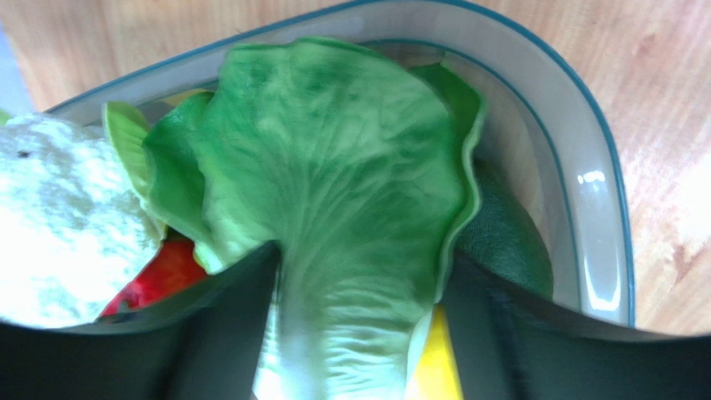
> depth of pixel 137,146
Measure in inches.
The distance from the camera to pixel 137,146 is 5.8 in.
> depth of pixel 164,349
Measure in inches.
The distance from the camera to pixel 164,349 is 2.4 in.
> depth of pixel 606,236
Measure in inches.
The distance from the camera to pixel 606,236 is 7.6 in.
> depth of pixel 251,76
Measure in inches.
The distance from the camera to pixel 251,76 is 4.8 in.
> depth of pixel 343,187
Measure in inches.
The distance from the camera to pixel 343,187 is 4.5 in.
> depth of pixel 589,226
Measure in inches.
The distance from the camera to pixel 589,226 is 7.6 in.
